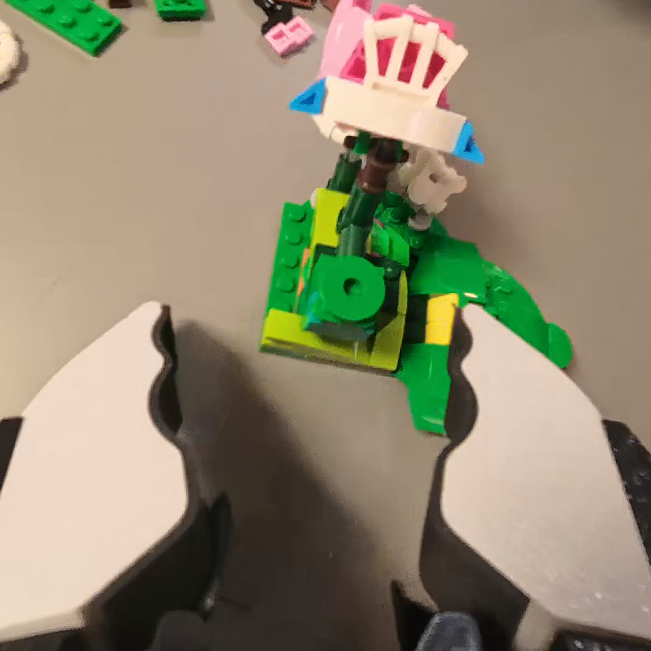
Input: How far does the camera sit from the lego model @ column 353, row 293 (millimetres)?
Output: 124 mm
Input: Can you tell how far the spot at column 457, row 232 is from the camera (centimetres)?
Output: 18.6 cm
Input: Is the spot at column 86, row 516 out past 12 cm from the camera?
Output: nope
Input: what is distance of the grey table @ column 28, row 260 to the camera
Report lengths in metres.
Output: 0.144 m
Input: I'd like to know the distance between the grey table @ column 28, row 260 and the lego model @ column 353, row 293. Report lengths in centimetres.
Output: 9.3 cm
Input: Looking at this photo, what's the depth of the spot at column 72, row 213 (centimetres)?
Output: 15.2 cm
